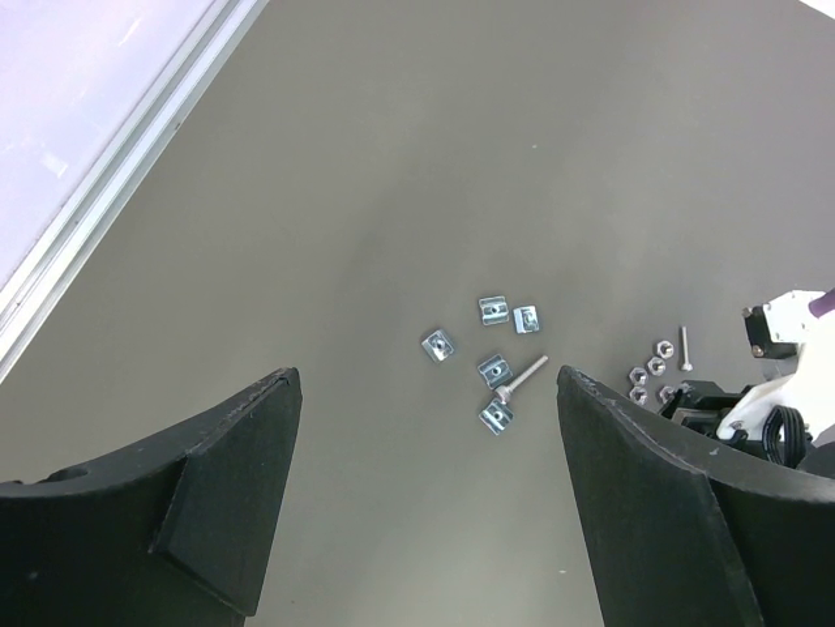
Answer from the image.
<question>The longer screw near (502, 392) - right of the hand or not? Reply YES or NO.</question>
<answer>YES</answer>
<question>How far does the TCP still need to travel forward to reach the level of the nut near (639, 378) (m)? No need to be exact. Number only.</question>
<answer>0.13</answer>
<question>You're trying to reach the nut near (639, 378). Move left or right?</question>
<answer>right</answer>
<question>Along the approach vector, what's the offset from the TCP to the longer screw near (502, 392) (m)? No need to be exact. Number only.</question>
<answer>0.11</answer>
